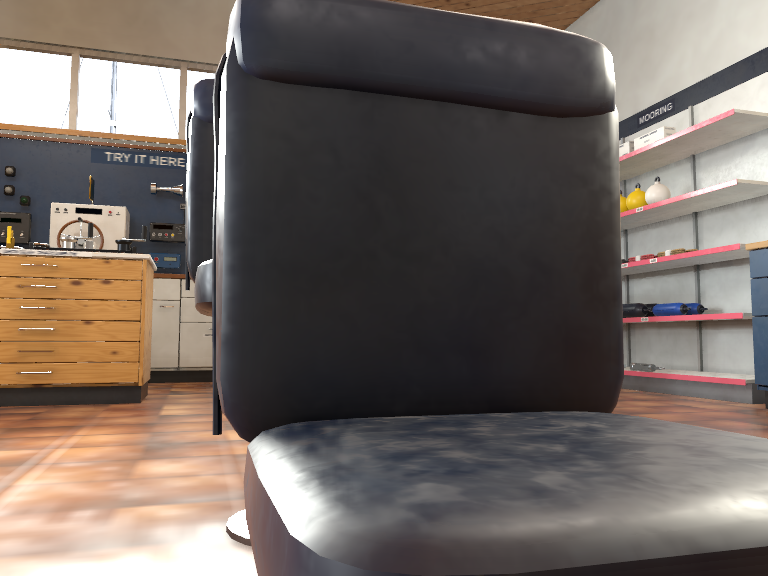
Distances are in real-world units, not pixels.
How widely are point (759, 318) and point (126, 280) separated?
341.2 centimetres

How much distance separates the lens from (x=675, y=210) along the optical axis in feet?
14.56

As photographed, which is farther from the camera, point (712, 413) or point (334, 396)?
point (712, 413)

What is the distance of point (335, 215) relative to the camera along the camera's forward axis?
653mm

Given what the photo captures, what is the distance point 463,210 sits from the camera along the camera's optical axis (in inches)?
27.37

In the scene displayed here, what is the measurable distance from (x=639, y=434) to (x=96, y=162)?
5710 millimetres

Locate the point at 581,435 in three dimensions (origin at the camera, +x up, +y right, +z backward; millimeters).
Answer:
(-117, 156, -494)

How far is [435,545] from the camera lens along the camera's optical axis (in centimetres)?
26.1

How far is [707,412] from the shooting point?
313.8 cm

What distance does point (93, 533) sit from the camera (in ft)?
3.83

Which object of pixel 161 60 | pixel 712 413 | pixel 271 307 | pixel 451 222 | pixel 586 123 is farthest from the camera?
pixel 161 60

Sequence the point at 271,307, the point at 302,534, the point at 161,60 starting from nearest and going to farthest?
the point at 302,534 → the point at 271,307 → the point at 161,60

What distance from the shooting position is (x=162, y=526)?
1.21 meters

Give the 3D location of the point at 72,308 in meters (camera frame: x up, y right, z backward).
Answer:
(-0.111, -1.679, -3.368)

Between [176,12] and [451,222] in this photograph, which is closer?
[451,222]

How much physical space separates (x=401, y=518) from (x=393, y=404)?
37.4 cm

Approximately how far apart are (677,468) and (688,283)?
4.65 m

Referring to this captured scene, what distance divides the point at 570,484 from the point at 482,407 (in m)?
0.35

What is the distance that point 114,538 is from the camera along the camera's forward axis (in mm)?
1140

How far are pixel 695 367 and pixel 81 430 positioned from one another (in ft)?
13.00

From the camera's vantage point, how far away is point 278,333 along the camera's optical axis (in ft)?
2.06

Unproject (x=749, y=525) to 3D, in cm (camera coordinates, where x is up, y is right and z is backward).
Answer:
(-11.2, 17.2, -29.4)
